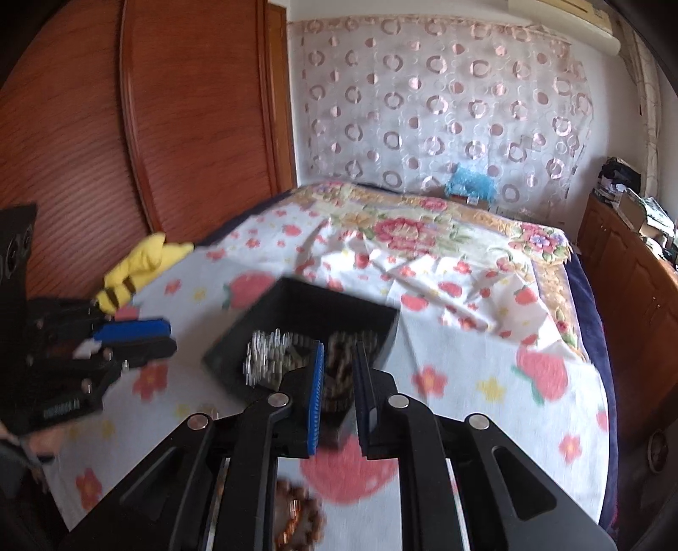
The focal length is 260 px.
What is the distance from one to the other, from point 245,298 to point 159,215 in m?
0.724

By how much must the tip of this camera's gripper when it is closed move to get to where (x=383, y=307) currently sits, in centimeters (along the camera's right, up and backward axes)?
(3.9, 1.8, -9.8)

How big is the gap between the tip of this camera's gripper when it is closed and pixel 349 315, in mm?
121

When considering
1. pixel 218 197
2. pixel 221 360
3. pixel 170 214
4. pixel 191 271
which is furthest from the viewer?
pixel 218 197

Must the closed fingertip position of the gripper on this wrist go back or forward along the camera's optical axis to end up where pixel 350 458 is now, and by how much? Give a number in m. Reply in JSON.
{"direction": "forward", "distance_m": 0.045}

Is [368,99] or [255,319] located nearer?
[255,319]

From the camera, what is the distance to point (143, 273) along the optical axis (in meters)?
0.537

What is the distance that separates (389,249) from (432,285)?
0.238 metres

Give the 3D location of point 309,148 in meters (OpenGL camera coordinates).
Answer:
(-0.253, 1.202, -2.056)

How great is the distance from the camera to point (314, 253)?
850 millimetres

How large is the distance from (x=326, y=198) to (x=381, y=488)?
1.242 metres

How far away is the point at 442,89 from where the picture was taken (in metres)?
1.326

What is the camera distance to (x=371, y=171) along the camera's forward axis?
77.45 inches

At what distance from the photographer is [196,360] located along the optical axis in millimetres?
253

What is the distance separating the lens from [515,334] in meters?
0.519

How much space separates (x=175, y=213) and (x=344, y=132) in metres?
1.559

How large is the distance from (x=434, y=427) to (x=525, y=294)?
709 millimetres

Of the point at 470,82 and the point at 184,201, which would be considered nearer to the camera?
the point at 184,201

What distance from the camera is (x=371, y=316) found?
0.238m

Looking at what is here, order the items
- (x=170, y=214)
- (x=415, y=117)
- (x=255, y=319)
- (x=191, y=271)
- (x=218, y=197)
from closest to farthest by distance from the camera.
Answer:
(x=255, y=319), (x=191, y=271), (x=170, y=214), (x=218, y=197), (x=415, y=117)

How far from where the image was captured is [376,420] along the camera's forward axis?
75 millimetres

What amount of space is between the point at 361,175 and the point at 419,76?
968mm

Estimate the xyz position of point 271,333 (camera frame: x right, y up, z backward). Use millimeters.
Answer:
(-69, -49, -263)

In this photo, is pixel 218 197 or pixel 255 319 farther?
pixel 218 197

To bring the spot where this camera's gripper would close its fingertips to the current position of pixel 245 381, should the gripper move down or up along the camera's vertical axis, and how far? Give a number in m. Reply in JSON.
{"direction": "down", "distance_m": 0.054}

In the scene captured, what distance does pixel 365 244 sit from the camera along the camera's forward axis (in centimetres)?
90.6

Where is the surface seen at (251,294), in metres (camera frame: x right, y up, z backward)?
(-0.115, -0.012, -0.335)
